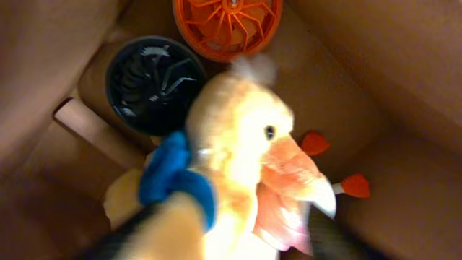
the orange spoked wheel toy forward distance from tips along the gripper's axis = 6 cm
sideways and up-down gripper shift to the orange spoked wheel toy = 0 cm left, 7 cm up
